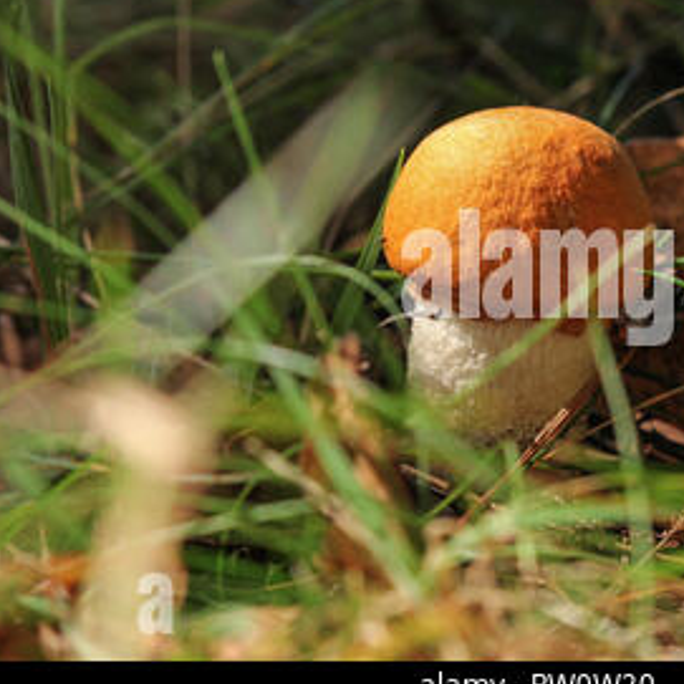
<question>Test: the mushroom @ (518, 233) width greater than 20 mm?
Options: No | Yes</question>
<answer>Yes</answer>
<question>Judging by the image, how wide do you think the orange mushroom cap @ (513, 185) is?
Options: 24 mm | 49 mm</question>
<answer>49 mm</answer>
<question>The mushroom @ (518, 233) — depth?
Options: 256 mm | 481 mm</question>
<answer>256 mm</answer>
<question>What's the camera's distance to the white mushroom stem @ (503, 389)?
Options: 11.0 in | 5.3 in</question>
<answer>11.0 in</answer>
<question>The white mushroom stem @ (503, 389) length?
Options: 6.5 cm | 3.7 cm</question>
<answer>3.7 cm</answer>
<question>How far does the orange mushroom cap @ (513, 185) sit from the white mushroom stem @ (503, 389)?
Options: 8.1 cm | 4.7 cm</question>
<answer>4.7 cm</answer>
